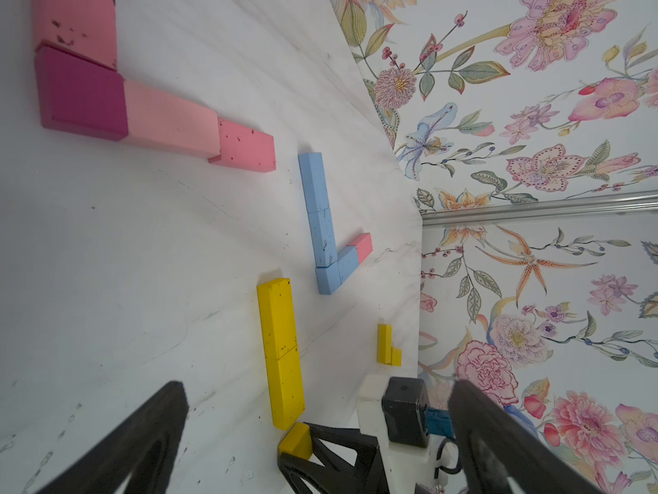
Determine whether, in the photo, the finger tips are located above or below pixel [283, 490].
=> Above
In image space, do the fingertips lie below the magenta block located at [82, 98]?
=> Yes
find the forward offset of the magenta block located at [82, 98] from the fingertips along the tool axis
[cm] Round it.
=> 8 centimetres
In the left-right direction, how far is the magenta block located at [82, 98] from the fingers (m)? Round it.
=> Left: 0.11 metres
